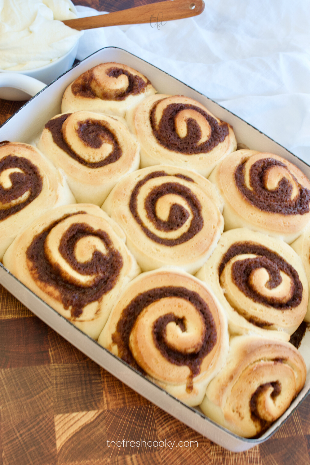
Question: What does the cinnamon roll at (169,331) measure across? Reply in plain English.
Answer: About 8 centimeters across.

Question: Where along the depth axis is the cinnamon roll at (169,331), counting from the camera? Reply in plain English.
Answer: 34 centimeters from the camera.

